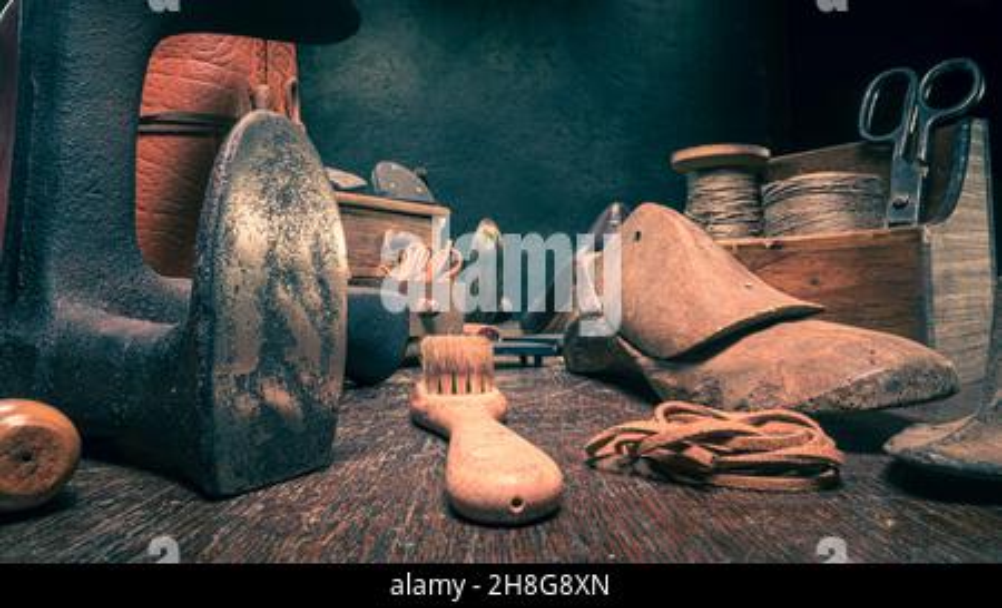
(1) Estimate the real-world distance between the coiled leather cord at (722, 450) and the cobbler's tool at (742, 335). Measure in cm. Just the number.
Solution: 13.3
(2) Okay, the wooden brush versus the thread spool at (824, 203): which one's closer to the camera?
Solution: wooden brush
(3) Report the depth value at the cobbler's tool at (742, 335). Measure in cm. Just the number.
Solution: 44.8
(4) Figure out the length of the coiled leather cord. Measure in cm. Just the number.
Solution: 11.8
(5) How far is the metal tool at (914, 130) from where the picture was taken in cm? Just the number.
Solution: 57.9
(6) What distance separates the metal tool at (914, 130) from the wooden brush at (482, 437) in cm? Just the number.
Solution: 47.6
